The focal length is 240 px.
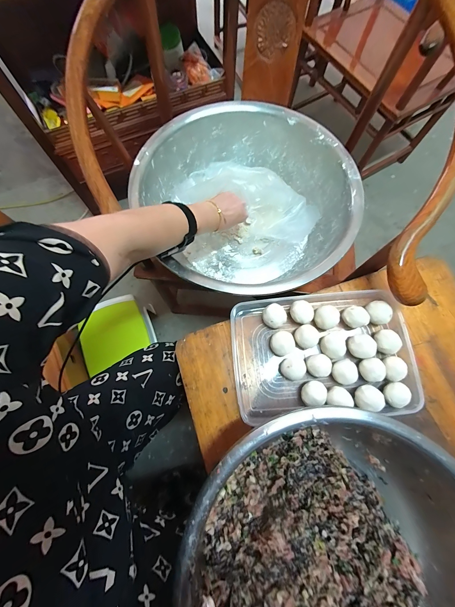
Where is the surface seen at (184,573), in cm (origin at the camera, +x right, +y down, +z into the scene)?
(-4.9, 30.8, 27.6)

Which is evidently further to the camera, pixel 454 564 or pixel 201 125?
pixel 201 125

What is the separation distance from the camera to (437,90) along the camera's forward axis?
86.1cm

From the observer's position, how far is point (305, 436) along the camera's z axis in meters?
0.398

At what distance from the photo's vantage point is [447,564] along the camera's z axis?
13.23 inches

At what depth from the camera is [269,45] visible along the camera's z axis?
0.539 meters

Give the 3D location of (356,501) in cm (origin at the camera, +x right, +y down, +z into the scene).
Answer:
(20.2, 31.0, 37.8)

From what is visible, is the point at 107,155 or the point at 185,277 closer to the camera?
the point at 185,277

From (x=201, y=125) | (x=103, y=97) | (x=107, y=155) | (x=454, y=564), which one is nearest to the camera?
(x=454, y=564)

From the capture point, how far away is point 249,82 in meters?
0.578

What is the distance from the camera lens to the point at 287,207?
0.566 m

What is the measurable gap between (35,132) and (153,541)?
1095 millimetres

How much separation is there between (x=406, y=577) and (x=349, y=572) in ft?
0.352

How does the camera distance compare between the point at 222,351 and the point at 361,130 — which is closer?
the point at 222,351

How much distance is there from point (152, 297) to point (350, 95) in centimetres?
143.6

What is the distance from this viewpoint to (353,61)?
3.702 feet

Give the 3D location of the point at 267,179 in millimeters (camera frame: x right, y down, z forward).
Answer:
(91, -280, 550)

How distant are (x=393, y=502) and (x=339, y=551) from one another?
0.119m

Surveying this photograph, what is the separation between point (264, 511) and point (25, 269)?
1.323ft

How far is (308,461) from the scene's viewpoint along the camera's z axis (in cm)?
37.4

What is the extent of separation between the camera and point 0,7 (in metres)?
0.501

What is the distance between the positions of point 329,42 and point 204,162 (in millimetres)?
955

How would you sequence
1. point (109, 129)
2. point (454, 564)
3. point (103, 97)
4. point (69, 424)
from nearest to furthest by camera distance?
point (69, 424) → point (454, 564) → point (109, 129) → point (103, 97)
